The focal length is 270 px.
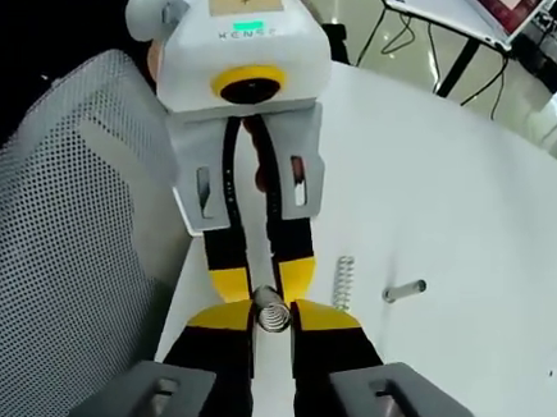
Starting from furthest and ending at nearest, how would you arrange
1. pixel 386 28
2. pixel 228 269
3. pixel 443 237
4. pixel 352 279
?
pixel 386 28, pixel 443 237, pixel 352 279, pixel 228 269

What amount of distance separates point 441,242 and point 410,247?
0.048 metres

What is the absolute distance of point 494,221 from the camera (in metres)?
0.303

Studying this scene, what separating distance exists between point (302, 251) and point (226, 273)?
4.3 cm

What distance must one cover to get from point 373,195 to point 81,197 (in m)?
0.288

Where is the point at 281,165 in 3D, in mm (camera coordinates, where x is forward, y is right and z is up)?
(141, 1, 22)

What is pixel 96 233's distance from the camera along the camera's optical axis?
0.175 meters

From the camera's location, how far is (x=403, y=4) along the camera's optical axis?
28.5 cm

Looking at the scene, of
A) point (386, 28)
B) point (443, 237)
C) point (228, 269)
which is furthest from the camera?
point (386, 28)

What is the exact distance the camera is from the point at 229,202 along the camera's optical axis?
139 millimetres

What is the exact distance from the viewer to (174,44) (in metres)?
0.068

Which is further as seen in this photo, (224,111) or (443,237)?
(443,237)

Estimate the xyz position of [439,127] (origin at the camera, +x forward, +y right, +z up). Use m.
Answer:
(0.368, 0.262, 0.124)

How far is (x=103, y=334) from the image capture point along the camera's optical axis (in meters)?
0.179

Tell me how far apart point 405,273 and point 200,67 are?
27.2 cm

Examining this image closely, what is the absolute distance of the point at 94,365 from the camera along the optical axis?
0.165m

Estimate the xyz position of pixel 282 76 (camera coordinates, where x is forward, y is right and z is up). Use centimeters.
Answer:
(8.3, 0.2, 4.4)

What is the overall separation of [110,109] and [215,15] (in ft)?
0.464

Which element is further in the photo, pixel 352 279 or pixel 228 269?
pixel 352 279

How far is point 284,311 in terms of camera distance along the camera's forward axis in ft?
0.385

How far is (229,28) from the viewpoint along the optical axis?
0.220 ft

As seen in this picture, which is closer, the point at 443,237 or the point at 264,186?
the point at 264,186

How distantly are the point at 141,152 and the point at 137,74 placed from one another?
0.219ft
